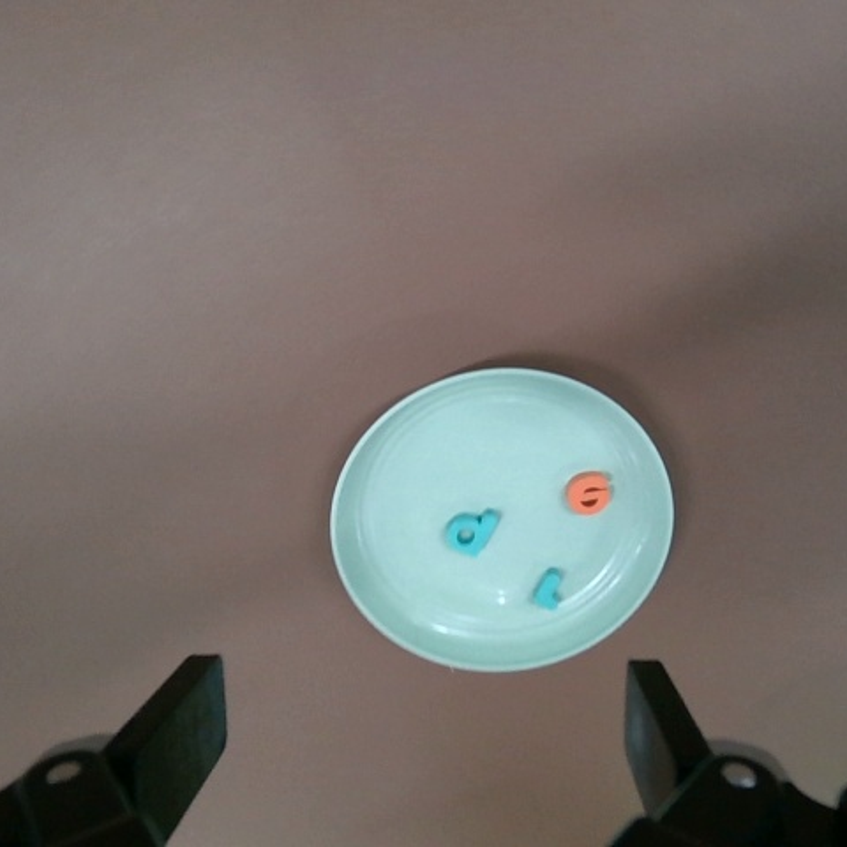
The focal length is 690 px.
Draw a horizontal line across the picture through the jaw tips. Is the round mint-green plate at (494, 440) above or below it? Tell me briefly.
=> In the picture, the round mint-green plate at (494, 440) is above the jaw tips.
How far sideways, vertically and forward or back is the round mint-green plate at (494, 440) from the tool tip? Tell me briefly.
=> Should be 0.023m right, 0.024m up and 0.237m forward.
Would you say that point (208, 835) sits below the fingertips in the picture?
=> Yes.
